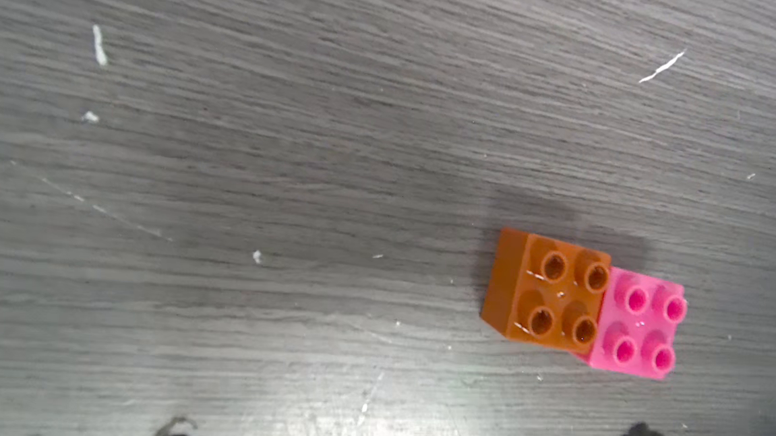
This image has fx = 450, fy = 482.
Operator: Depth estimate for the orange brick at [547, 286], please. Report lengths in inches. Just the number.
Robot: 5.5
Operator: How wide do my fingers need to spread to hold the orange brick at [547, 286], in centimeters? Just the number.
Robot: 3.5
